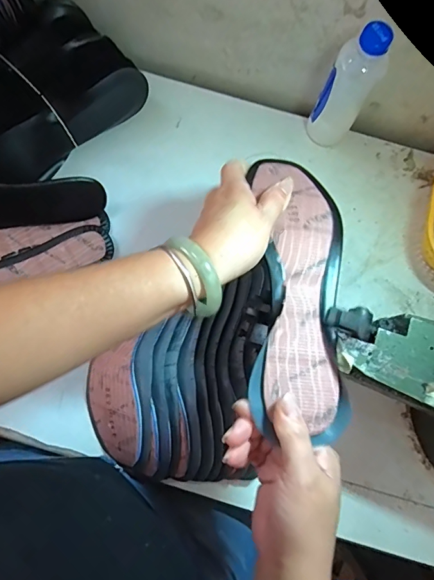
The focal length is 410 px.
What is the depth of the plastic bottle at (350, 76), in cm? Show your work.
Opposite edges: (387, 23), (312, 140)
Actual size ≈ 16.6 cm
Apparent size = √((387 - 312)² + (140 - 23)²) = 139 px
Depth = focal length · actual size / apparent size = 410 · 16.6 / 139 = 49.0 cm
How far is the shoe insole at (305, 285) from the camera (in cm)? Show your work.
Opposite edges: (309, 174), (312, 444)
Actual size ≈ 23.3 cm
Apparent size = √((312 - 309)² + (444 - 174)²) = 270 px
Depth = focal length · actual size / apparent size = 410 · 23.3 / 270 = 35.4 cm
